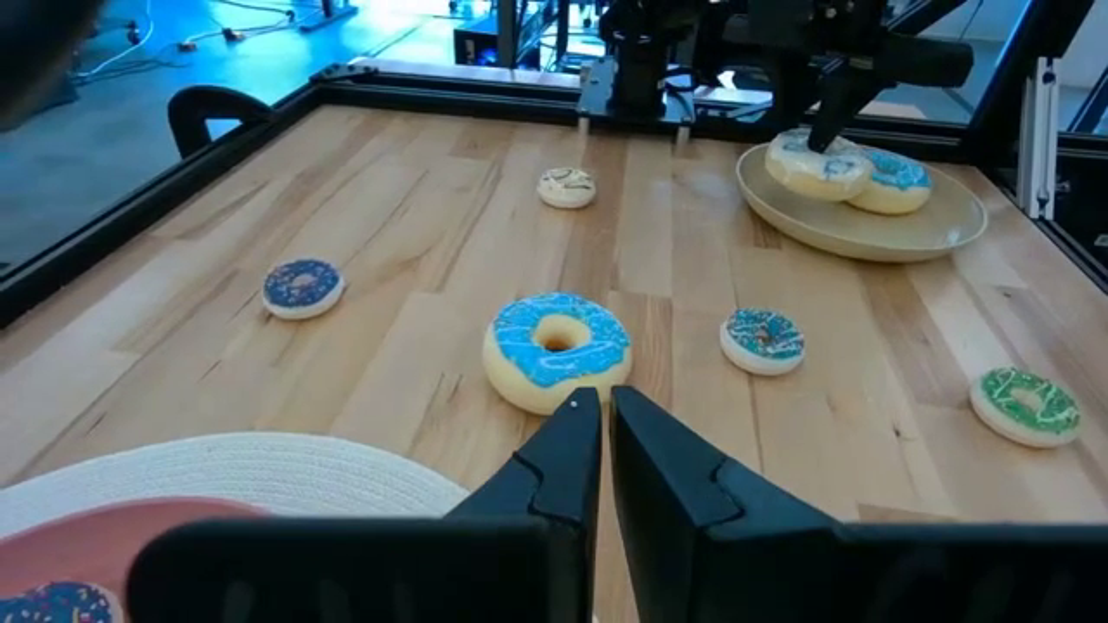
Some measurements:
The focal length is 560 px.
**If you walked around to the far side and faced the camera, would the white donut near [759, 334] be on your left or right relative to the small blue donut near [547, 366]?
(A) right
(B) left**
B

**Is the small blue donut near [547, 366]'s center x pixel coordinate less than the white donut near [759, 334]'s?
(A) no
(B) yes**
B

